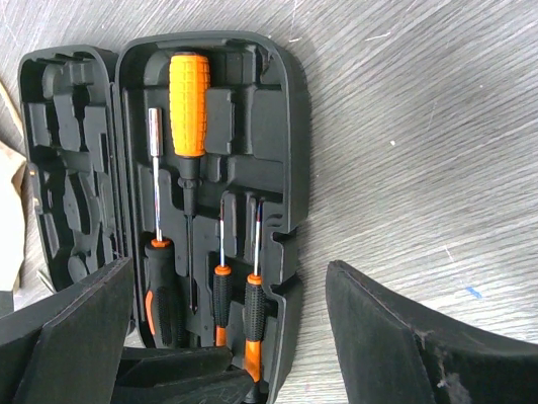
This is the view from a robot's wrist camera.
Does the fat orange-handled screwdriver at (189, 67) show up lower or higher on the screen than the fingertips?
higher
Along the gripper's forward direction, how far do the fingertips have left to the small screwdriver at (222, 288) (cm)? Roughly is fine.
about 6 cm
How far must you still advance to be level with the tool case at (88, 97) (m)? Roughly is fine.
about 0.21 m
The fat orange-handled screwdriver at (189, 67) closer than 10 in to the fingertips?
yes
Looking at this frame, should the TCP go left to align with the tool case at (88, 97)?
yes
